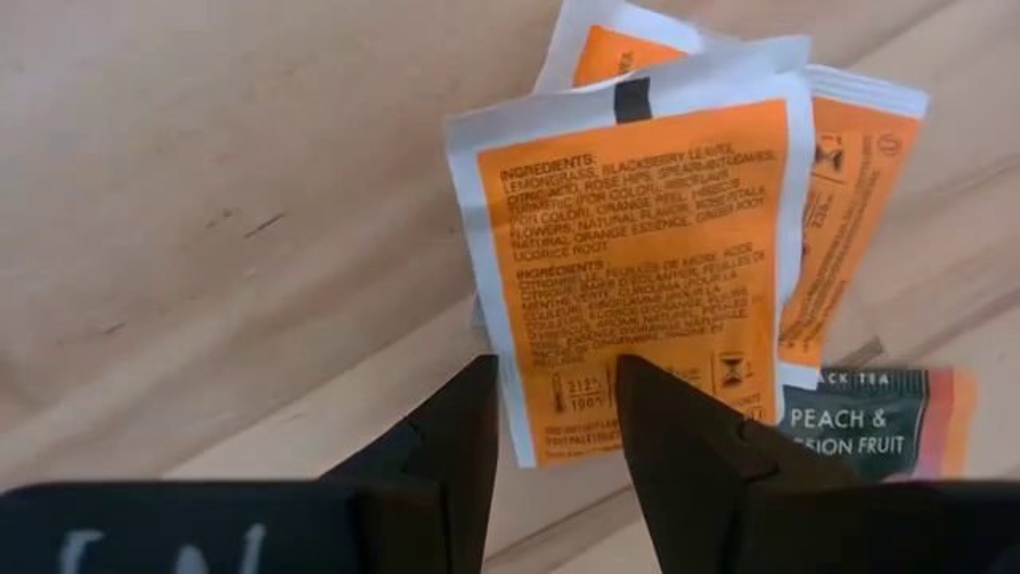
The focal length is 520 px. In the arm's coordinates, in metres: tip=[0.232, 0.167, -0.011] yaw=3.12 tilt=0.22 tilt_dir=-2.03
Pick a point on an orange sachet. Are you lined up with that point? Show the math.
Orange sachet: at (647, 262)
Where the gripper would land: (561, 381)
Offset right in the picture ≈ 0.015 m
Offset up in the picture ≈ 0.026 m
Picture right, in the arm's axes = (cos(yaw), sin(yaw)) = (cos(3.12), sin(3.12)) = (-1.000, 0.022)
Picture up, in the arm's axes = (-sin(yaw), cos(yaw)) = (-0.022, -1.000)
Move = offset right · picture right + offset up · picture up = 0.015 · (-1.000, 0.022) + 0.026 · (-0.022, -1.000) = (-0.016, -0.026) m
New position = tip + move = (0.232, 0.167) + (-0.016, -0.026) = (0.216, 0.141) m
Length of the move = √((-0.016)² + (-0.026)²) = 0.031 m
Lined up (within 0.02 m)? 0.031 ≥ 0.02, so no
